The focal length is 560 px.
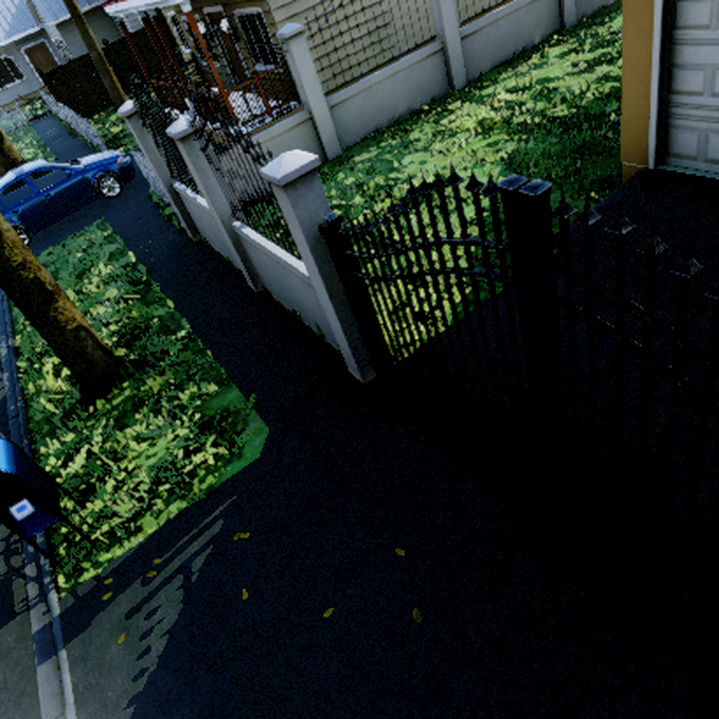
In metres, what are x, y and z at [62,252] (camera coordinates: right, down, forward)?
(-7.08, -2.45, 14.06)

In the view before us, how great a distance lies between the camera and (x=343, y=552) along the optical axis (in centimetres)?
478

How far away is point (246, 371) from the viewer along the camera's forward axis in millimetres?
7515

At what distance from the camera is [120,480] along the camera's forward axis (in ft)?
21.9

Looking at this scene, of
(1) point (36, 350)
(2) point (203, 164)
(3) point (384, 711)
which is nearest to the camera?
(3) point (384, 711)

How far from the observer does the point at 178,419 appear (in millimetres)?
7227

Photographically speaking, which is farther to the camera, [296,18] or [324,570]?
[296,18]

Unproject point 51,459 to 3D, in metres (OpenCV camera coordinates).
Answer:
(-4.07, 1.36, 7.42)

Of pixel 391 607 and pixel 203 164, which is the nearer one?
pixel 391 607

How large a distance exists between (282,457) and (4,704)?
133 inches

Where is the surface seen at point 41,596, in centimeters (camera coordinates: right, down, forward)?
(-335, 251, 569)

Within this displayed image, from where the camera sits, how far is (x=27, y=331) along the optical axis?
11.3 meters

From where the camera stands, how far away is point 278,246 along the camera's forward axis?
7.36 metres

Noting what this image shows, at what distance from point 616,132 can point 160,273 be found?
818 cm

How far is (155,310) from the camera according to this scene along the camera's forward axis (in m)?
9.93

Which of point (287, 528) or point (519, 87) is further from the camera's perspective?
point (519, 87)

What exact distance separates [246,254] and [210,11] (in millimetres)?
12163

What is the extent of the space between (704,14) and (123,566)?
26.4ft

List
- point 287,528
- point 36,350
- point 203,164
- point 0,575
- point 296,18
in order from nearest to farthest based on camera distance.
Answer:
1. point 287,528
2. point 0,575
3. point 203,164
4. point 36,350
5. point 296,18

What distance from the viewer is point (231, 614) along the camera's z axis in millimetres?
4678

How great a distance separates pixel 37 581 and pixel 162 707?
8.35 feet

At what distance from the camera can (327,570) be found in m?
4.70

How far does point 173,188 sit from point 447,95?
6.42 meters
